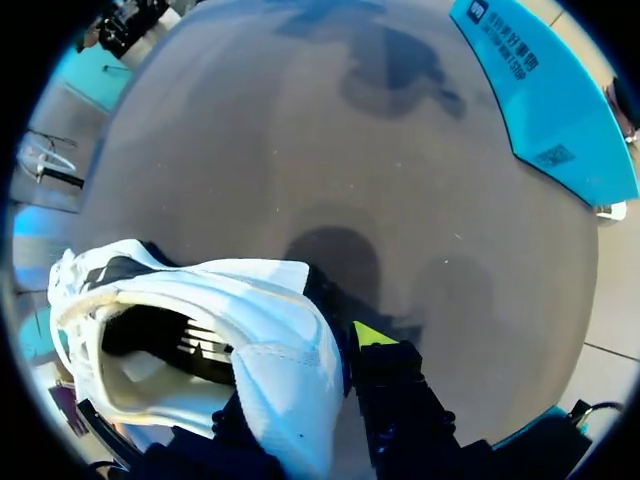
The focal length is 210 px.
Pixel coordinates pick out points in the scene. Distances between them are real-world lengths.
<question>Between the spot at [320, 164] and the spot at [473, 350], how far is it?</question>
<answer>~205mm</answer>
<question>Estimate the distance from the camera to the spot at [473, 350].</question>
<answer>~142mm</answer>
<question>i need the depth for the spot at [320, 164]</question>
<answer>~146mm</answer>
<question>Find the real distance, not the image one, between the spot at [384, 154] and the spot at [333, 156].</question>
<answer>~39mm</answer>
<question>The spot at [384, 154] — depth?</question>
<answer>~146mm</answer>
